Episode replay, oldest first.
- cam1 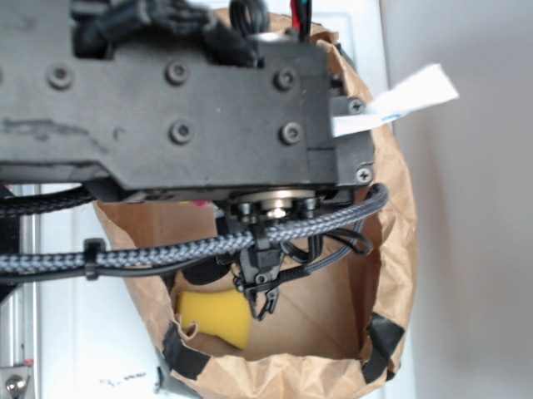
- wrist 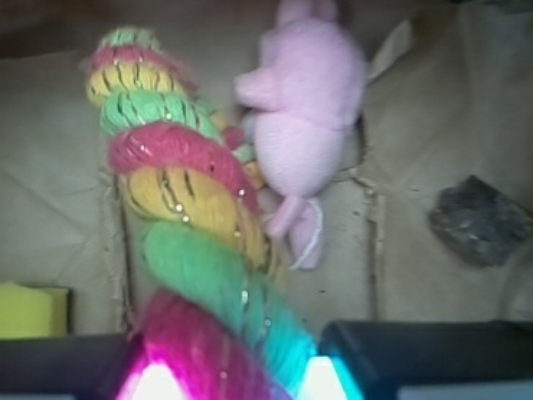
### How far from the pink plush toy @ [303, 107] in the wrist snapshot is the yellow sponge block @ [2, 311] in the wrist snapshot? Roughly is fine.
0.14 m

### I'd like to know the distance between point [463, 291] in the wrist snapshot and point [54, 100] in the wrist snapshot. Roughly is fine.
0.18 m

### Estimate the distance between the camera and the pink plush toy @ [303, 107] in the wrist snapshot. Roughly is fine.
0.17 m

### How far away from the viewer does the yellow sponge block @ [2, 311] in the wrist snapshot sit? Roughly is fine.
0.17 m

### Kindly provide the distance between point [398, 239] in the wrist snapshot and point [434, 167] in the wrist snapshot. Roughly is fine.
0.03 m

